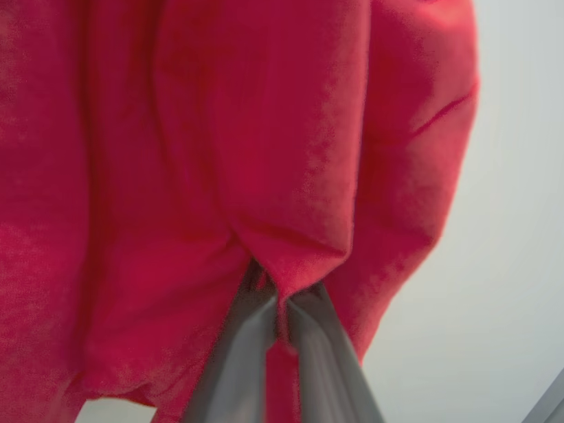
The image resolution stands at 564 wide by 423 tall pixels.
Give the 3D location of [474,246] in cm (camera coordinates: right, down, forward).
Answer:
(29.5, 5.5, 52.2)

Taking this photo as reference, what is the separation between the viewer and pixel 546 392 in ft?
1.768

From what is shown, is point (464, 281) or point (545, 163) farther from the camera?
point (464, 281)

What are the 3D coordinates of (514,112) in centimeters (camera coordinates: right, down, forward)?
(31.6, -13.5, 46.3)

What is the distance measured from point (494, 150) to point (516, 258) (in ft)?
0.549

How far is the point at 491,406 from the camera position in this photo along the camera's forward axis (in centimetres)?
57.0

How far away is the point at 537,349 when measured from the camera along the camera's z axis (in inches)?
20.80

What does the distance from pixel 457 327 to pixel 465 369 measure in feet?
0.270

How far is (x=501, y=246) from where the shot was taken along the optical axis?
51.1cm

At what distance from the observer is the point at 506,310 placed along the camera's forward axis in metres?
0.530

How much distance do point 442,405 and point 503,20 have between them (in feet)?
2.022

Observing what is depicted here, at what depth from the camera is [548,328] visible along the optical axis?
0.516 m

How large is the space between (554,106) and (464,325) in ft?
1.146

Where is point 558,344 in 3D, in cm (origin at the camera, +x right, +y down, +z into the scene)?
(43.0, 20.7, 51.7)

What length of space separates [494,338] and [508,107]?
0.359 meters

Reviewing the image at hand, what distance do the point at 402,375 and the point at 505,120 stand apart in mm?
454

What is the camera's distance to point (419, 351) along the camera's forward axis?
0.588 meters

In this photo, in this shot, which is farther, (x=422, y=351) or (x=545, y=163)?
(x=422, y=351)

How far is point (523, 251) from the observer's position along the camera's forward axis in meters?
0.504

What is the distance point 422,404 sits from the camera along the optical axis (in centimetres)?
60.8
